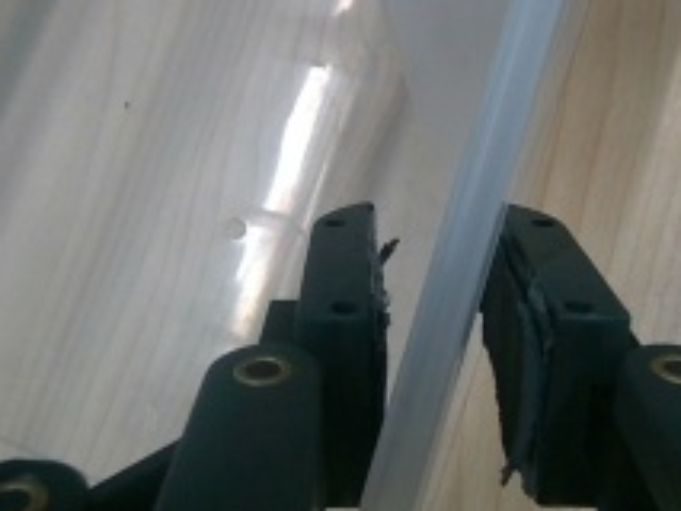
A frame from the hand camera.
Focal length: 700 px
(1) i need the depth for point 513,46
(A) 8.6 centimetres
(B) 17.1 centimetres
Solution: (A) 8.6 centimetres
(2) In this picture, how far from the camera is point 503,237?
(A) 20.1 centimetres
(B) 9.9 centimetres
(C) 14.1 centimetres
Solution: (B) 9.9 centimetres
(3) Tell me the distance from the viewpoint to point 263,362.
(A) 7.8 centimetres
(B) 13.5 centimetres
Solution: (A) 7.8 centimetres
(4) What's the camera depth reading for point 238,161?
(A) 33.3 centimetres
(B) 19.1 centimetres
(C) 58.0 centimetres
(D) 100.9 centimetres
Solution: (B) 19.1 centimetres
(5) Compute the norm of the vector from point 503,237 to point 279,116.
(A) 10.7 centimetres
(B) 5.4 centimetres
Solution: (A) 10.7 centimetres
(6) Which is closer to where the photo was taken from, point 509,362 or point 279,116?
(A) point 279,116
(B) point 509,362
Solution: (B) point 509,362
